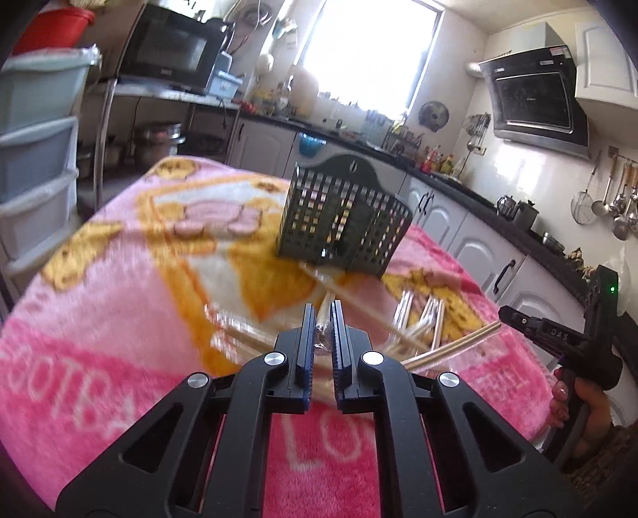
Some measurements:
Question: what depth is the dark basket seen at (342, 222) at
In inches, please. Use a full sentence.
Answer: From the viewpoint of this photo, the dark basket seen at (342, 222) is 13.7 in away.

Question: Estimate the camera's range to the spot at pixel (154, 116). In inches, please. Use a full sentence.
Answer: In camera coordinates, the spot at pixel (154, 116) has a depth of 40.0 in.

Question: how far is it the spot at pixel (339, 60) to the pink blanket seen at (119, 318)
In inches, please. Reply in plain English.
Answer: Straight-line distance, the spot at pixel (339, 60) to the pink blanket seen at (119, 318): 97.9 in.

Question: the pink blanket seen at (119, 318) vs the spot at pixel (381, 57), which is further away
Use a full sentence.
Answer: Between the pink blanket seen at (119, 318) and the spot at pixel (381, 57), the one lying at greater depth is the spot at pixel (381, 57).

